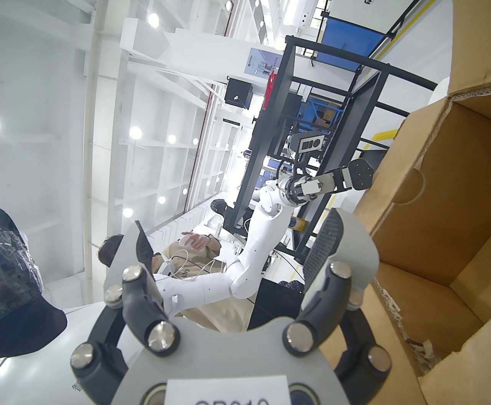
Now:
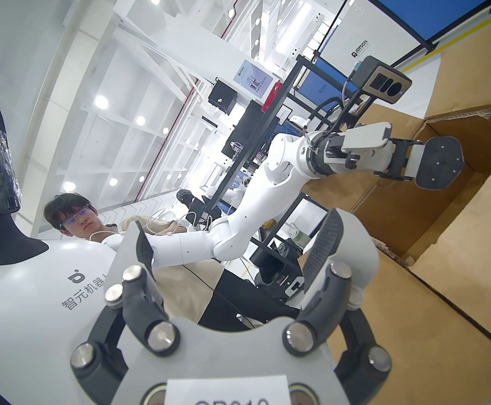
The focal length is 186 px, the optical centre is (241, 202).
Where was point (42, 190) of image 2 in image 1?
[107, 221]
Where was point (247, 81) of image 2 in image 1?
[259, 69]
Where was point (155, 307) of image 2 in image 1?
on the gripper
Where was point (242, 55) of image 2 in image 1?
[248, 45]
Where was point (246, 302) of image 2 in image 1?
[292, 314]
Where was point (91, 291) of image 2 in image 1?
hidden
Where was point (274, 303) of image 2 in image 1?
hidden
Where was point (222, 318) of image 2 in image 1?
hidden
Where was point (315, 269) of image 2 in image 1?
on the gripper
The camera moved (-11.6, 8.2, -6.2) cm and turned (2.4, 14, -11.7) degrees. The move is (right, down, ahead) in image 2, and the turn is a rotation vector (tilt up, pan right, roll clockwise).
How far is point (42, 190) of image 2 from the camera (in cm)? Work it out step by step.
Same point in image 1: (107, 221)
Lens distortion: too large to triangulate
Depth: about 290.2 cm
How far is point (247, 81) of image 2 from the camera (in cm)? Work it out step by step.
Same point in image 1: (259, 69)
Lens distortion: too large to triangulate
Depth: about 329.5 cm
